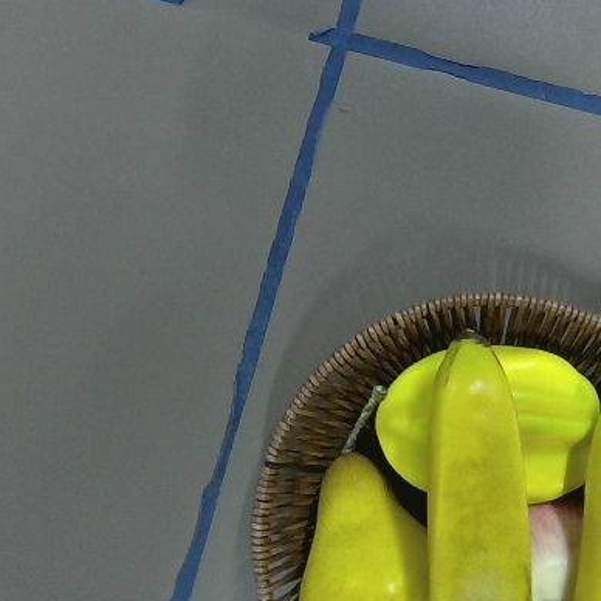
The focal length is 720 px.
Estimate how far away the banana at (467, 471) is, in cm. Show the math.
Real size ≈ 3.6 cm
Edge pixels: (429, 471), (524, 471)
Size in the image = 524 - 429 = 95 px
Distance = focal length · real size / size in the image = 720 · 3.6 / 95 = 27.3 cm
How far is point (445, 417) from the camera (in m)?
0.283
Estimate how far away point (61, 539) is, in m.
0.390
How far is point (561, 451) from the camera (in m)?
0.314
